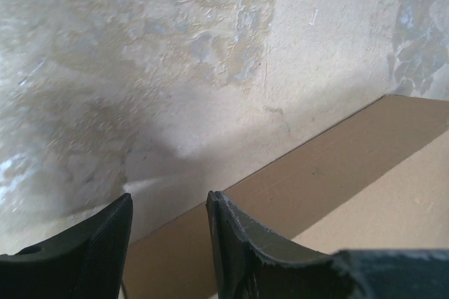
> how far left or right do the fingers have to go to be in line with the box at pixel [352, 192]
Something like 101 mm to the right.
